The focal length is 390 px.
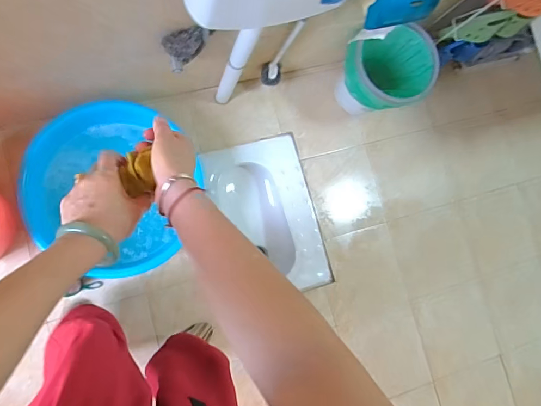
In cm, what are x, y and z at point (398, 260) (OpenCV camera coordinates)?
(46.5, 21.4, 148.7)

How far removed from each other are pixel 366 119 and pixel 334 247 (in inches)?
19.51

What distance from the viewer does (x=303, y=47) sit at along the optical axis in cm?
128.9

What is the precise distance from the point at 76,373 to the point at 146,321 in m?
0.655

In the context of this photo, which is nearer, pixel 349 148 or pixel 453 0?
pixel 453 0

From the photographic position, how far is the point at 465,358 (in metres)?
1.506

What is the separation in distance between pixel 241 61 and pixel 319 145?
49.1 cm

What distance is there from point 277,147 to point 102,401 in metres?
1.026

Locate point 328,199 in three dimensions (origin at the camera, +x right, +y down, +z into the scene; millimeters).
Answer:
(203, -12, 1435)

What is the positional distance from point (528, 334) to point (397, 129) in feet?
3.099

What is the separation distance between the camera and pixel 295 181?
140.4cm

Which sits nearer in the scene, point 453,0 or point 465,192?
point 453,0

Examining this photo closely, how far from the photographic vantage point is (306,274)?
1.396 meters

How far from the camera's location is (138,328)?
119.5 cm

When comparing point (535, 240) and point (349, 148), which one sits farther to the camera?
point (535, 240)

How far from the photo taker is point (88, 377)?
558mm

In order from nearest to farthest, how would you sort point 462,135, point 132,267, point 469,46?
point 132,267 < point 469,46 < point 462,135

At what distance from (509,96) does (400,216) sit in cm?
70.7

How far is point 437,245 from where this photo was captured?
5.024 feet

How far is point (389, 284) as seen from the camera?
4.835 feet

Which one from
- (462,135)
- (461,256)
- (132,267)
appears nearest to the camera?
(132,267)

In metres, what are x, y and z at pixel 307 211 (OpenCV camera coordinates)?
(0.128, 0.033, 1.416)

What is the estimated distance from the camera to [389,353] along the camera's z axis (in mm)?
1447
